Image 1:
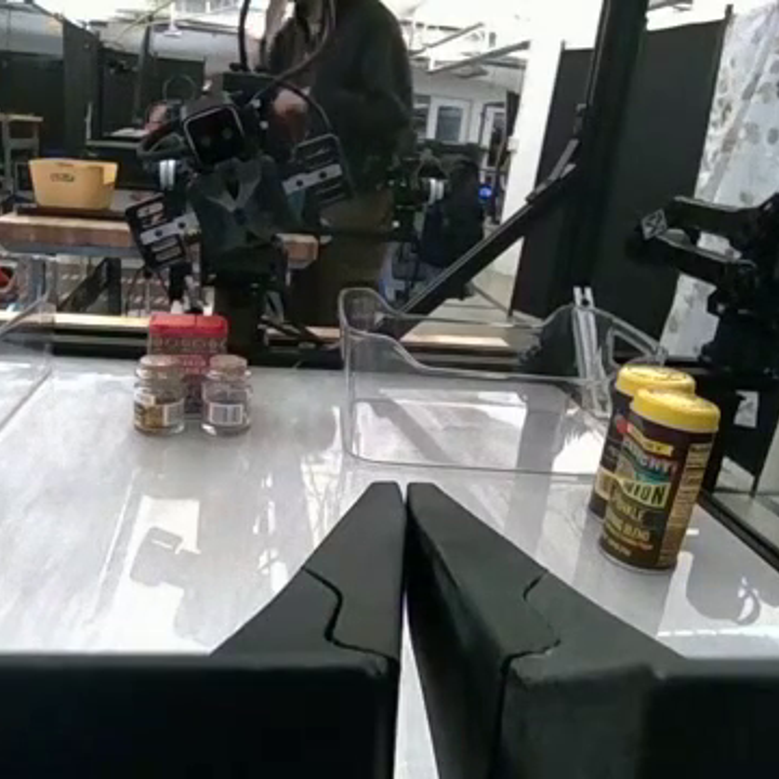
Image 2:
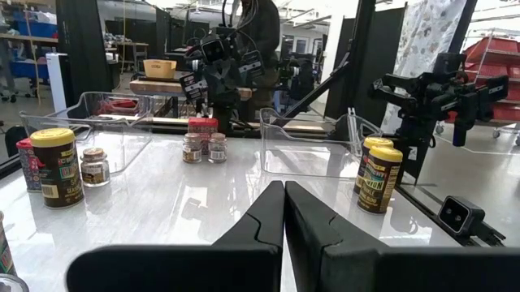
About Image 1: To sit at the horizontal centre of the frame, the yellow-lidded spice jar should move left.
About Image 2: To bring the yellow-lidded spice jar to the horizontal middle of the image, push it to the right.
